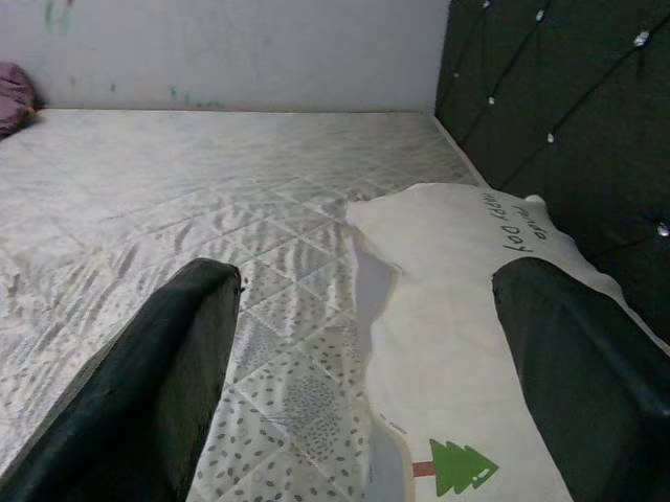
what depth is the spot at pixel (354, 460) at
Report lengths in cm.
It's 45.4cm away.
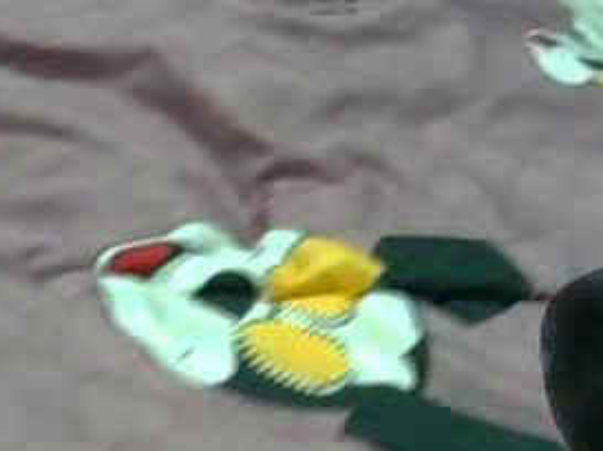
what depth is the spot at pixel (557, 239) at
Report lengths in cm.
It's 34.9cm away.
